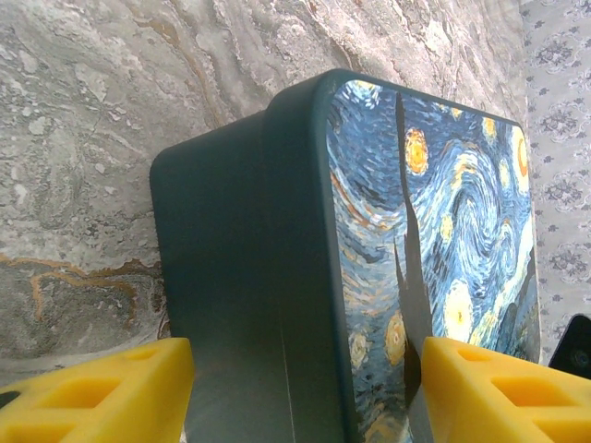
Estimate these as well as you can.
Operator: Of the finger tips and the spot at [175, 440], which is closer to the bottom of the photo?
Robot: the spot at [175, 440]
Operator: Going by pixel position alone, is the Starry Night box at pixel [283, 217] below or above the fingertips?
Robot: above
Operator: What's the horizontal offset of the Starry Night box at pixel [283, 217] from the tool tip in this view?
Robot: left: 0.4 centimetres
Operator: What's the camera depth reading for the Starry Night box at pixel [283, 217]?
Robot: 7.6 centimetres
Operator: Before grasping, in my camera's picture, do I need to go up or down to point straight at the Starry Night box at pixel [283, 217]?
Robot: up
